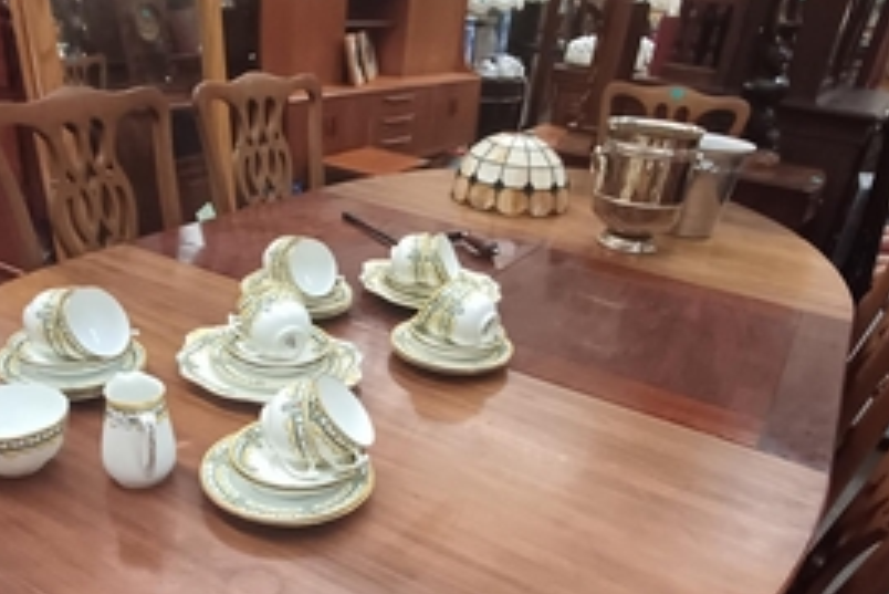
(1) Distance of the small milk jug from the lens?
1: 88cm
2: 136cm
Solution: 1
(2) What's the camera's distance to the spot at (416, 370)?
1: 27cm
2: 13cm
3: 56cm
4: 116cm
Solution: 4
(3) What's the distance to the spot at (167, 575) from the camera position?
1: 21cm
2: 81cm
3: 41cm
Solution: 2
(4) Can you tell how far the spot at (87, 572) is from the camera?
1: 45cm
2: 80cm
Solution: 2
(5) Guess how far the spot at (227, 579) is from the lens.
1: 48cm
2: 81cm
Solution: 2
(6) How far is the spot at (416, 370) located from the small milk jug at (137, 433)?
1: 39cm
2: 78cm
Solution: 1
